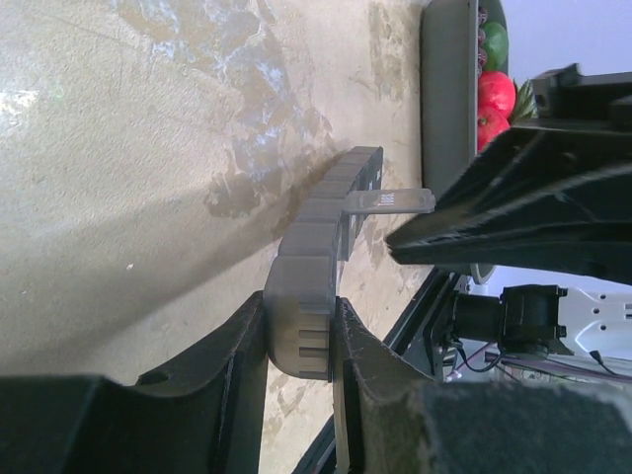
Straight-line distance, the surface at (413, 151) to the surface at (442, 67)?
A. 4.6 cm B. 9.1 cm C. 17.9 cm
B. 9.1 cm
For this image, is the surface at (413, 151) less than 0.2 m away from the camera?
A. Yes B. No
B. No
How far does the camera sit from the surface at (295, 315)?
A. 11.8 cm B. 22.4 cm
A. 11.8 cm
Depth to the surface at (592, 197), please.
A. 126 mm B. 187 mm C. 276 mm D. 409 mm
A. 126 mm
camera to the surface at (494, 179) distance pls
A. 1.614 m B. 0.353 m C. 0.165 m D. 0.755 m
C. 0.165 m
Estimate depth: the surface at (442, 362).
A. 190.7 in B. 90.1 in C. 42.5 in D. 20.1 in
D. 20.1 in
